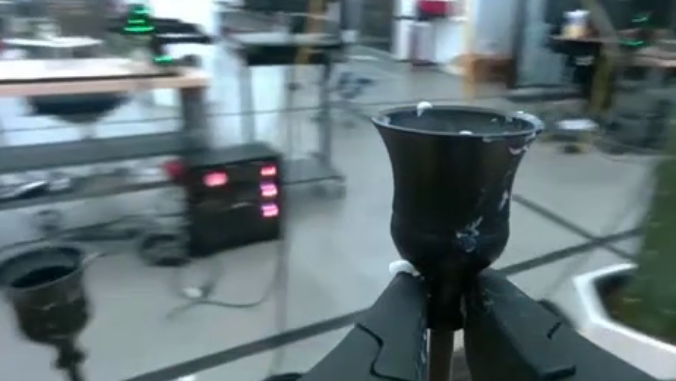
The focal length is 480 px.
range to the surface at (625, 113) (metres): 4.19
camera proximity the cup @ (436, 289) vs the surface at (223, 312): cup @ (436, 289)
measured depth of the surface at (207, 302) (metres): 2.10
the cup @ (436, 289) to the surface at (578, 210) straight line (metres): 3.33
